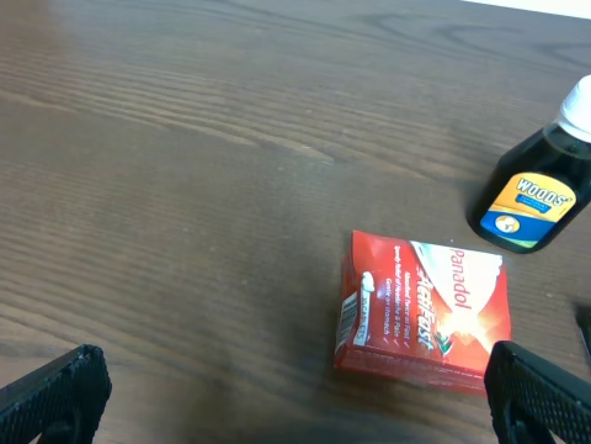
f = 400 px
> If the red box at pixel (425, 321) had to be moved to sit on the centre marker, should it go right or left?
left
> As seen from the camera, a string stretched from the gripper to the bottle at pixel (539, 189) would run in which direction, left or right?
right
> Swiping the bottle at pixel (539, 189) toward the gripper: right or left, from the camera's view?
left
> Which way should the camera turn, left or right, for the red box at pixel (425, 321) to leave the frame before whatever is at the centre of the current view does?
left
